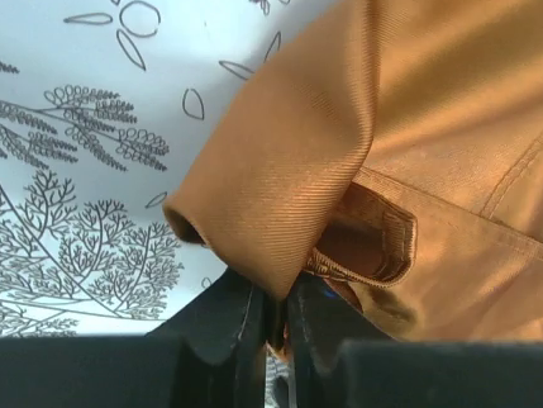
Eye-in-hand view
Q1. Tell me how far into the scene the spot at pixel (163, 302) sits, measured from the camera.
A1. Around 170 millimetres

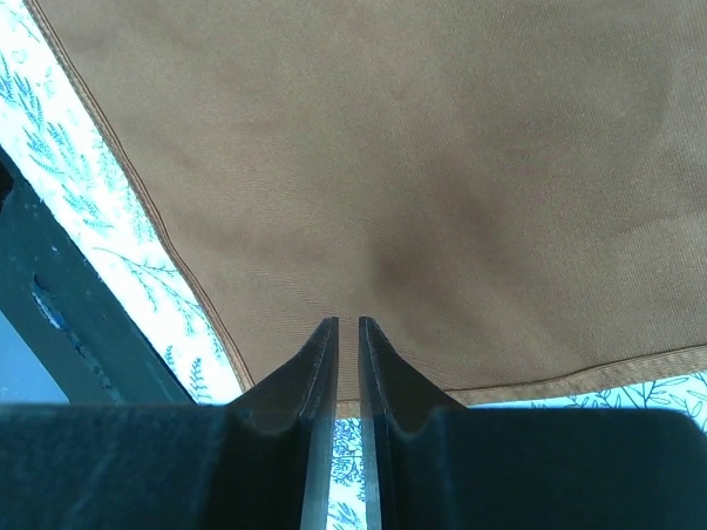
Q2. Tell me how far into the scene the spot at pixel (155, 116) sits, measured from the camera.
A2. Around 191 millimetres

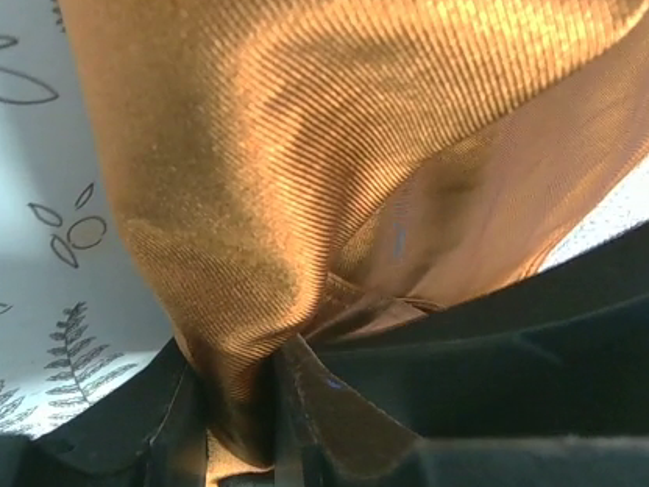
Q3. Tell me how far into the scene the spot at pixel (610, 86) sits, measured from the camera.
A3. Around 204 millimetres

